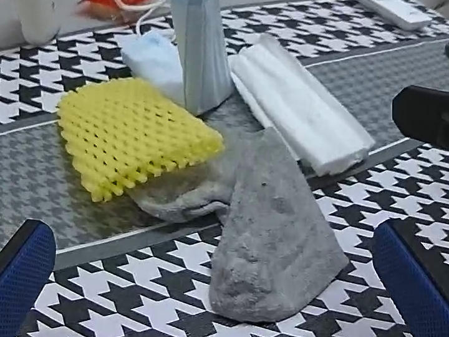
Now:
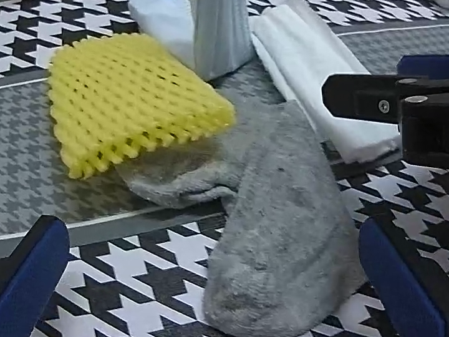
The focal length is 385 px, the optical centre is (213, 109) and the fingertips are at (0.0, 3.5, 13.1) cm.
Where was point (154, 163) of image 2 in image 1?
[159, 186]
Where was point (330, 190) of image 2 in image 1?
[307, 198]
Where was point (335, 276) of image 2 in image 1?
[317, 266]
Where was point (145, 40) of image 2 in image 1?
[140, 83]
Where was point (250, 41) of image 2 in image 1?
[230, 79]
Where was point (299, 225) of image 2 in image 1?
[283, 227]
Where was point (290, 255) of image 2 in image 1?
[278, 251]
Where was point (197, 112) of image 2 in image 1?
[192, 142]
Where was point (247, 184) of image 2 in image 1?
[237, 198]
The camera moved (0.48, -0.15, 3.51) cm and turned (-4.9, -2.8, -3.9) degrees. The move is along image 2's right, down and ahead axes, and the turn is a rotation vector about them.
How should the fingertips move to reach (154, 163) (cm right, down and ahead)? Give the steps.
Same point in image 1: (159, 186)
Lens distortion: small
With the camera's turn undone = (159, 186) rotated by (4.9, 2.8, 3.9) degrees = (175, 149)
Parallax in x = 175 - 154 = 21 px
Pixels from centre = 175 - 213 = -38 px
Depth = (focal length * move right - pixels from centre * move ahead) / parallax = (385 * 0.48 - (-38) * 3.51) / 21 = (184.8 - (-133.38)) / 21 = 318.18 / 21 = 15.2 cm
Right of the camera = (x - centre x) * depth / focal length = (154 - 213) * 15.2 / 385 = -2.3 cm
Down from the camera = (y - centre y) * depth / focal length = (163 - 109) * 15.2 / 385 = 2.1 cm
Offset = (right, down, depth) - fingertips = (-2.3, 2.1, 15.2) - (0.0, 3.5, 13.1) = (-2.3, -1.4, 2.1) cm
Would the fingertips close on that exact spot? no
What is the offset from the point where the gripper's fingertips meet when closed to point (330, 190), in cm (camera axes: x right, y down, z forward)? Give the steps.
Same point in image 1: (307, 198)
Lens distortion: small
With the camera's turn undone = (307, 198) rotated by (4.9, 2.8, 3.9) degrees = (320, 172)
Parallax in y = 172 - 190 = -18 px
Pixels from centre = 172 - 109 = 63 px
Depth = (focal length * move down - pixels from centre * move ahead) / parallax = (385 * (-0.15) - 63 * 3.51) / (-18) = (-57.75 - 221.13) / (-18) = -278.88 / (-18) = 15.5 cm
Right of the camera ≈ 5.0 cm
Down from the camera ≈ 3.4 cm
Offset = (right, down, depth) - fingertips = (5.0, 3.4, 15.5) - (0.0, 3.5, 13.1) = (5.0, -0.1, 2.4) cm
Would the fingertips close on that exact spot? no
